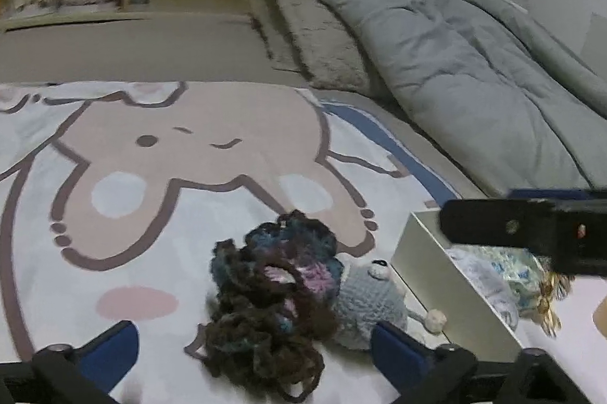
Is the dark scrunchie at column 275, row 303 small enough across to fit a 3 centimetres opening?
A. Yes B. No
B
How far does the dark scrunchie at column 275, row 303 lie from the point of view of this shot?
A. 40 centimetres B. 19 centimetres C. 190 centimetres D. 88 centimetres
B
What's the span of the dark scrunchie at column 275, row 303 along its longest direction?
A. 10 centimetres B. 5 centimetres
A
